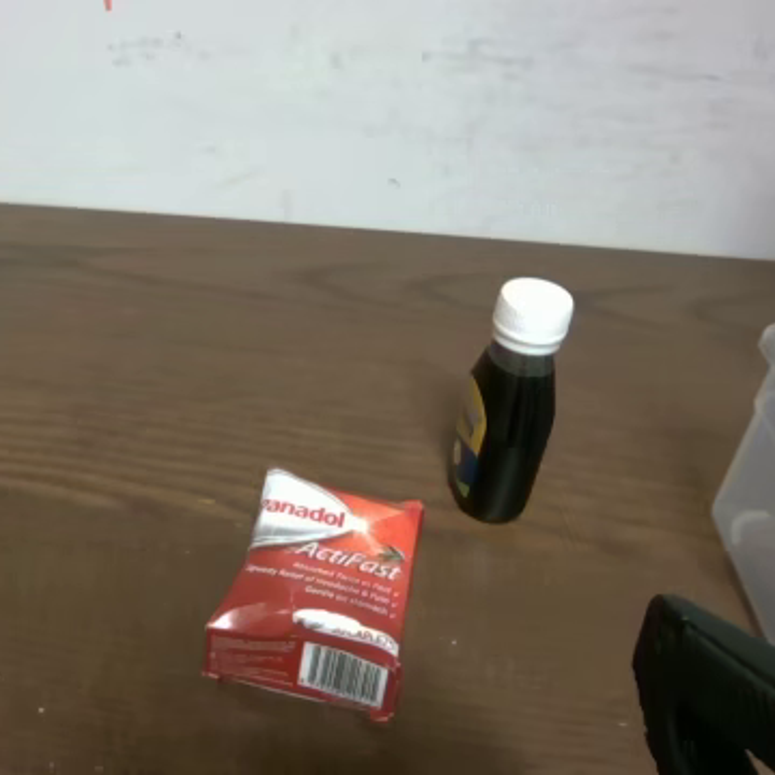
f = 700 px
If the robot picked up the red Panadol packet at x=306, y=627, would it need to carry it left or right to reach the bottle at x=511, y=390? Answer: right
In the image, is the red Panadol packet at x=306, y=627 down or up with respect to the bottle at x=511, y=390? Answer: down
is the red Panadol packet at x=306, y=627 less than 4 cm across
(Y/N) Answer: N
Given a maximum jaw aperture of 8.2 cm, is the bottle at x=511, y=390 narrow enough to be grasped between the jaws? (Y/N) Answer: Y
